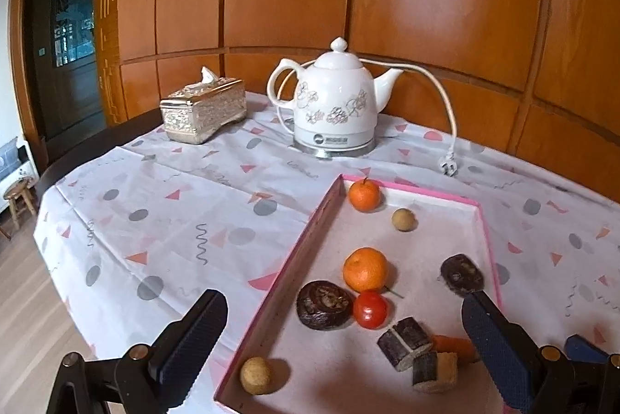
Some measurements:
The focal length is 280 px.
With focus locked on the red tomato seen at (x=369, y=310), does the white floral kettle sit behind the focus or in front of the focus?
behind the focus

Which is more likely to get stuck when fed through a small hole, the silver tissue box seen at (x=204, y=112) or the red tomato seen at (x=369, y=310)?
the silver tissue box

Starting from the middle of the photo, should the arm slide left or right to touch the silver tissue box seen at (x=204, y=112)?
left

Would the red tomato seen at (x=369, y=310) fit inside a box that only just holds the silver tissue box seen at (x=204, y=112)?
yes

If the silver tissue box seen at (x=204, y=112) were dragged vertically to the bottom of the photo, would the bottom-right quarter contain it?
no

